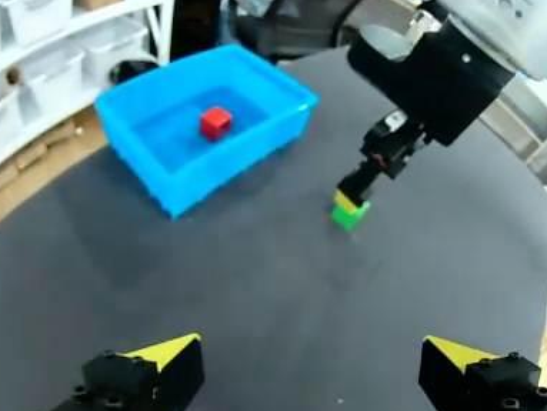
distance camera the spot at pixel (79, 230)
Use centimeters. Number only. 28
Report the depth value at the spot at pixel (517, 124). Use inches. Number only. 82
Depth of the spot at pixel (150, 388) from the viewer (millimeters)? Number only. 70
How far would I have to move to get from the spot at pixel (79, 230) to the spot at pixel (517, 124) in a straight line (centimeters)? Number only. 317
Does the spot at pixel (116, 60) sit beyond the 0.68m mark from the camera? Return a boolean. True
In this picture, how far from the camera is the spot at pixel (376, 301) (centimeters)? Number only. 30
